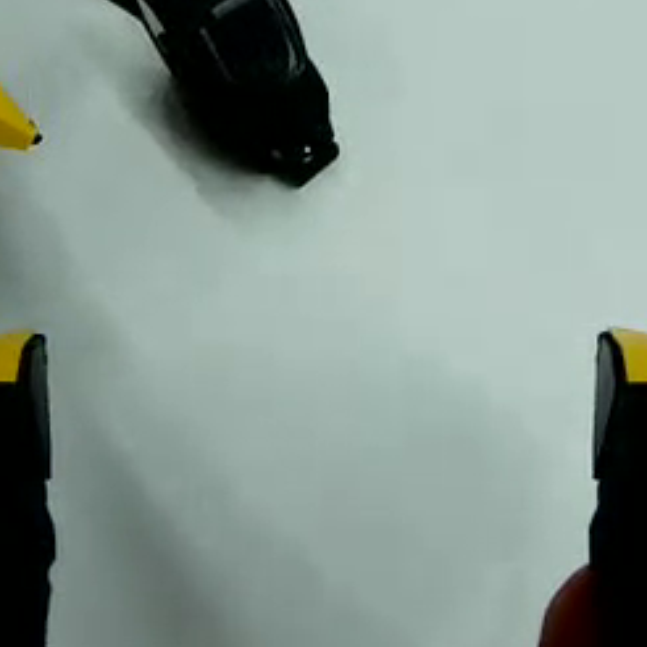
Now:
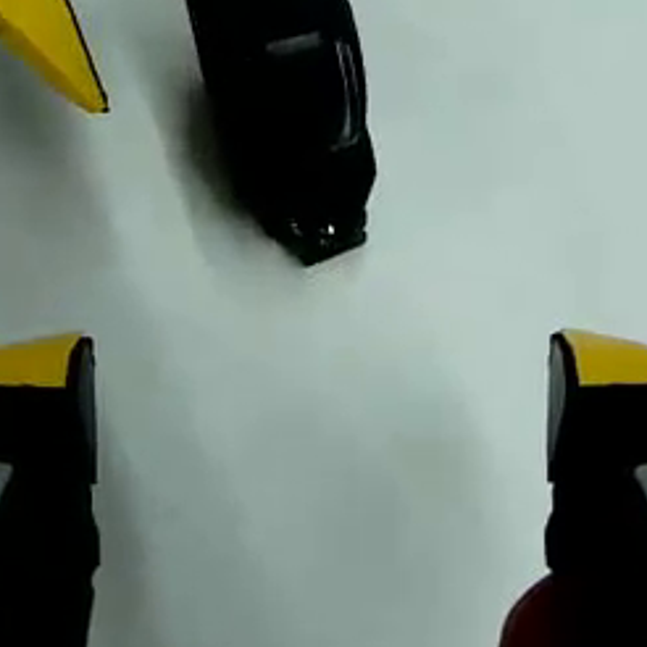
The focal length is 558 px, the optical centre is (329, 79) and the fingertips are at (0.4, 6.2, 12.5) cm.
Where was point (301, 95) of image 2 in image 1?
[248, 45]
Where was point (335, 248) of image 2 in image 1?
[316, 165]
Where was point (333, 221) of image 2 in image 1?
[307, 142]
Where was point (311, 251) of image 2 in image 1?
[298, 172]
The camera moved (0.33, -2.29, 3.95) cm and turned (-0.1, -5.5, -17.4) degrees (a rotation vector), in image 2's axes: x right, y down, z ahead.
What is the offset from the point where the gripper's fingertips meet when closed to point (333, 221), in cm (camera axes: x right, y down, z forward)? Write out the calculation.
Match in image 1: (307, 142)
Lens distortion: small
Without the rotation = (307, 142) rotated by (0.1, 5.5, 17.4) degrees = (342, 140)
Disparity in y = 140 − 221 = -81 px
Pixels from centre = 140 − 79 = 61 px
Depth = (focal length × move down − pixels from centre × move ahead) / disparity = (558 × (-2.29) − 61 × 3.95) / (-81) = (-1277.82 − 240.95) / (-81) = -1518.77 / (-81) = 18.8 cm
Right of the camera = (x − centre x) × depth / focal length = (333 − 329) × 18.8 / 558 = 0.1 cm
Down from the camera = (y − centre y) × depth / focal length = (221 − 79) × 18.8 / 558 = 4.8 cm
Offset = (right, down, depth) − fingertips = (0.1, 4.8, 18.8) − (0.4, 6.2, 12.5) = (-0.3, -1.4, 6.3) cm
Would the fingertips close on that exact spot? no
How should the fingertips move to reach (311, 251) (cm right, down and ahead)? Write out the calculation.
Match in image 1: (298, 172)
Lens distortion: small
Without the rotation = (298, 172) rotated by (0.1, 5.5, 17.4) degrees = (325, 165)
Disparity in y = 165 − 251 = -86 px
Pixels from centre = 165 − 79 = 86 px
Depth = (focal length × move down − pixels from centre × move ahead) / disparity = (558 × (-2.29) − 86 × 3.95) / (-86) = (-1277.82 − 339.7) / (-86) = -1617.52 / (-86) = 18.8 cm
Right of the camera ≈ -0.6 cm
Down from the camera ≈ 6.0 cm
Offset = (right, down, depth) − fingertips = (-0.6, 6.0, 18.8) − (0.4, 6.2, 12.5) = (-1.0, -0.2, 6.3) cm
Would the fingertips close on that exact spot? no
